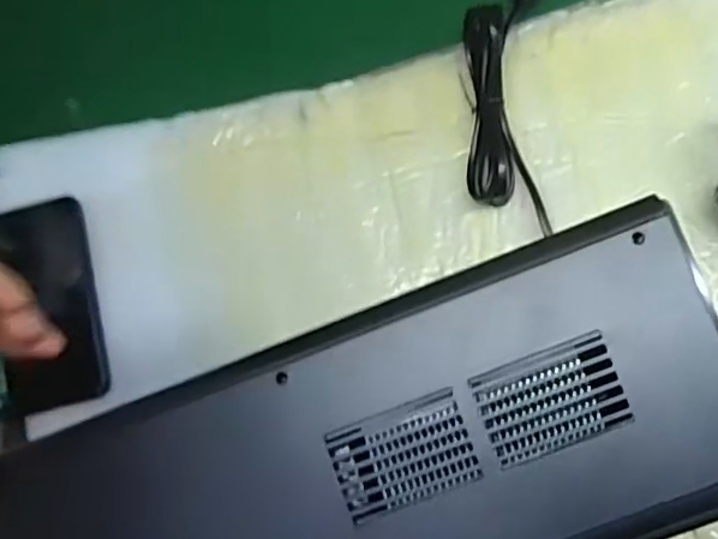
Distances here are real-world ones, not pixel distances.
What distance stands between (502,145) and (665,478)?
287 millimetres

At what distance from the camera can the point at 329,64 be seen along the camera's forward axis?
0.735 metres

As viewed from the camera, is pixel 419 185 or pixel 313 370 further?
pixel 419 185

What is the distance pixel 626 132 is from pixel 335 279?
23.1 centimetres

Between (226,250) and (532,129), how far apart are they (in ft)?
0.793

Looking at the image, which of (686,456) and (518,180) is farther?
(518,180)

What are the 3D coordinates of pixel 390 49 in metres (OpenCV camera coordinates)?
(0.041, -0.217, 0.747)

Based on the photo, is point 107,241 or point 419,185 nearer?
point 419,185

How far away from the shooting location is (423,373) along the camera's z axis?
0.293 m

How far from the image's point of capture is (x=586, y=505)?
10.43 inches

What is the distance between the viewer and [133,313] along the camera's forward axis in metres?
0.559

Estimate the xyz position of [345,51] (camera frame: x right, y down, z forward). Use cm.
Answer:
(-0.4, -21.0, 73.6)

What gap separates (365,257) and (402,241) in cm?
2.9

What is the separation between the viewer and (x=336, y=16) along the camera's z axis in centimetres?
73.1

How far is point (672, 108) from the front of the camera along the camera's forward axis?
0.474 meters

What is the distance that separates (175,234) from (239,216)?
0.051 m

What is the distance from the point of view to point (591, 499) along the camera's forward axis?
265mm

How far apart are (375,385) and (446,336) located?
3.7 cm

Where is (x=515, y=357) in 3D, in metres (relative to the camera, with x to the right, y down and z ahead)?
(0.067, 0.038, 0.284)

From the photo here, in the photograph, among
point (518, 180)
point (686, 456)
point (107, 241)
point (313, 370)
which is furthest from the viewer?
point (107, 241)

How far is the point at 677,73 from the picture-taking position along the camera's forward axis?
18.81 inches

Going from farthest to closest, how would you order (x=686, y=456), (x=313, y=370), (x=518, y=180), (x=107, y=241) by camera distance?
(x=107, y=241) → (x=518, y=180) → (x=313, y=370) → (x=686, y=456)

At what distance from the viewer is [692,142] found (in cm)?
46.5
